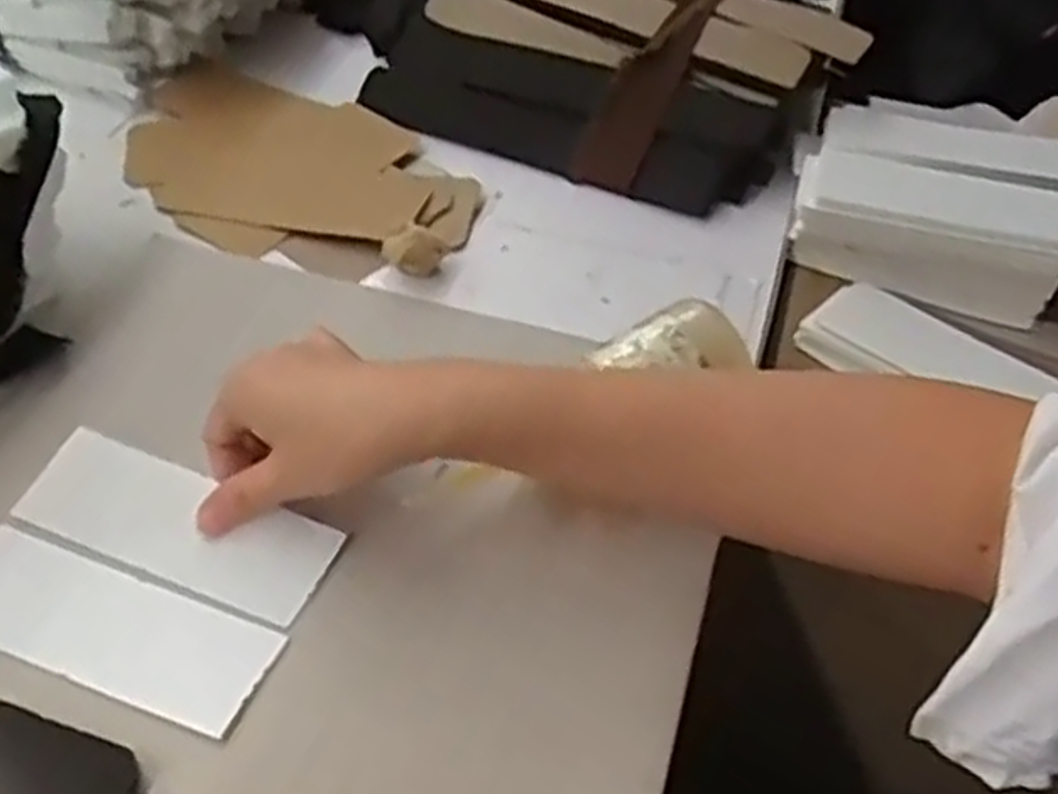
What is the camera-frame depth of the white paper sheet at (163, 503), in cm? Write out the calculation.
Edge pixels: (42, 470), (320, 582)
Actual span across the line of sight ~ 13.4 cm
Apparent span = sqrt((320 - 42)**2 + (582 - 470)**2) = 300 px
Focal length ~ 1090 px
Distance = focal length * actual span / apparent span = 1090 * 13.4 / 300 = 48.7 cm
